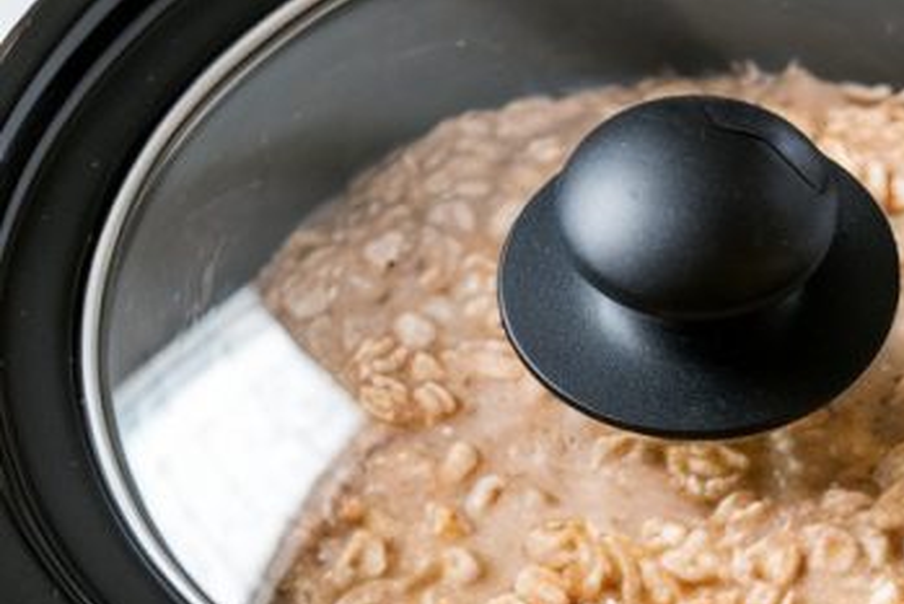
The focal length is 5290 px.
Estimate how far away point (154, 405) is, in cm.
115.0
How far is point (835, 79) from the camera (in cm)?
124.0
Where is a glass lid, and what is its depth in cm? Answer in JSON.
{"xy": [700, 322], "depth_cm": 111.0}
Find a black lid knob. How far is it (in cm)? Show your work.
Pixel: (698, 270)
Endpoints: (501, 276), (894, 265)
Size in the image = sqrt((894 - 501)^2 + (276 - 265)^2) = 393 px
True size: about 8.3 cm
Depth = focal length * true size / size in the image = 5290 * 8.3 / 393 = 111.7 cm
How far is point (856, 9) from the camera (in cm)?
123.5
